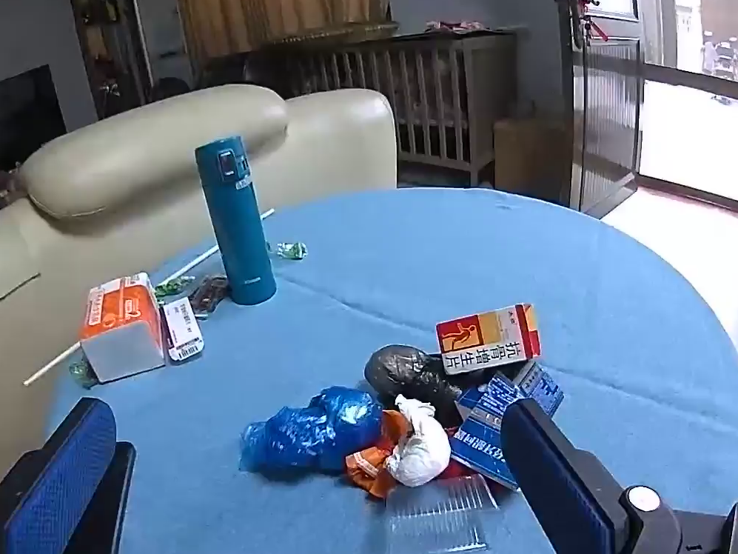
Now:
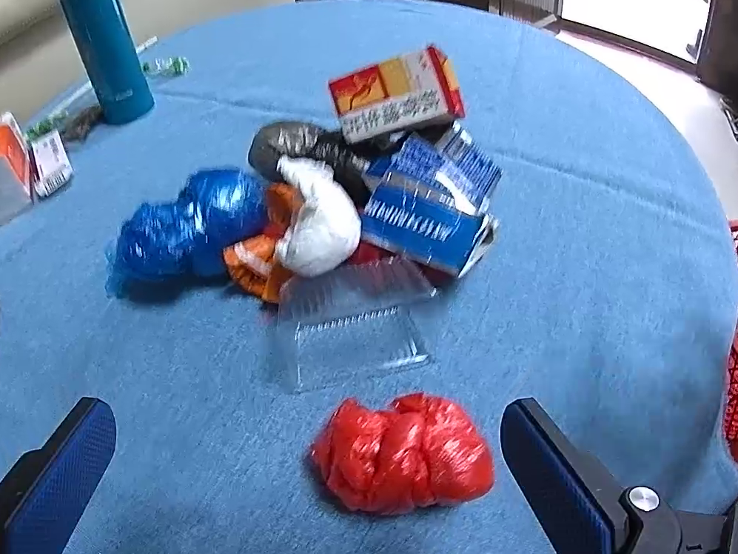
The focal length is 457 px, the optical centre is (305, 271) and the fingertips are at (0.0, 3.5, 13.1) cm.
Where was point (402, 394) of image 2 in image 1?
out of view
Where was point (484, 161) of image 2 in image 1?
[551, 387]
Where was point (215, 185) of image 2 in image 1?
[345, 404]
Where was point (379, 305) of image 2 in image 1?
[456, 506]
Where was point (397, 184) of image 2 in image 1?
[481, 419]
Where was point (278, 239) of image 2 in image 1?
[388, 453]
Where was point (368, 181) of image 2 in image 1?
[459, 409]
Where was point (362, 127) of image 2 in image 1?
[459, 363]
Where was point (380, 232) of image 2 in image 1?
[464, 454]
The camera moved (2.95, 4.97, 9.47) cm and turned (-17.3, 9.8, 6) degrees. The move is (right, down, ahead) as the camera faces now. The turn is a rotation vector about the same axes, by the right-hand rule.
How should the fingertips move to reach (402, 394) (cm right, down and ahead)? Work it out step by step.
Match in image 1: out of view, so can't triangulate
Depth: about 23.4 cm
Right of the camera: about 5.2 cm
Down from the camera: about 6.5 cm
From the fingertips = (right, down, depth) - fingertips = (5.2, 6.5, 23.4) - (0.0, 3.5, 13.1) = (5.2, 3.0, 10.3) cm
Between the fingers? no
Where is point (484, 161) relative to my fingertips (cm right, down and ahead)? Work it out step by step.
Match in image 1: (551, 387)
Lens distortion: too large to triangulate
Depth: about 31.0 cm
Right of the camera: about 13.2 cm
Down from the camera: about -8.1 cm
From the fingertips = (right, down, depth) - fingertips = (13.2, -8.1, 31.0) - (0.0, 3.5, 13.1) = (13.2, -11.6, 17.9) cm
Between the fingers? no
